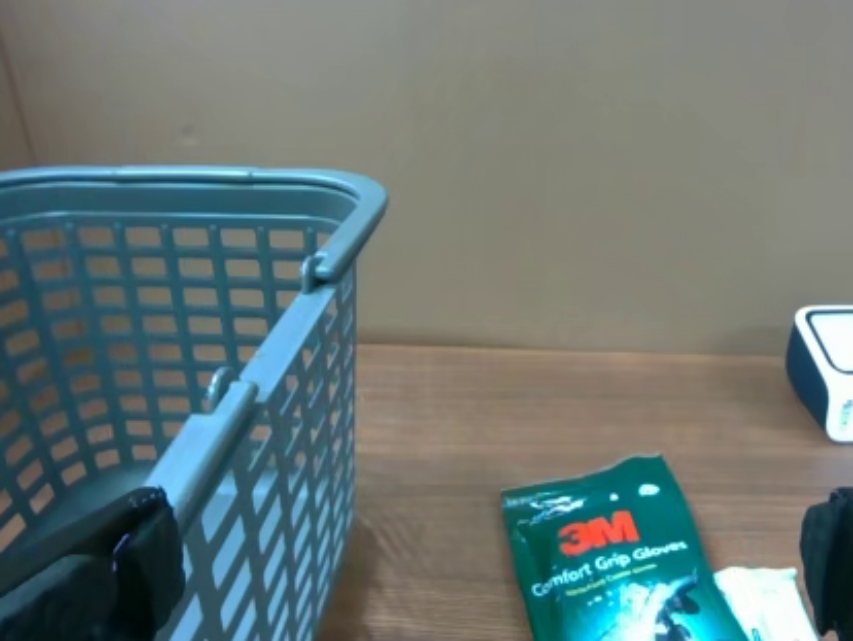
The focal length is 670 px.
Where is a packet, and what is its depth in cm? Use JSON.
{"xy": [621, 594], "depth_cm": 43.8}
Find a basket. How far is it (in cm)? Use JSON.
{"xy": [73, 297], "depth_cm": 51.2}
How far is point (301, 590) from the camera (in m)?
0.365
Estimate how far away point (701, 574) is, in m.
0.441
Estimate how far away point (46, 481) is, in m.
0.497
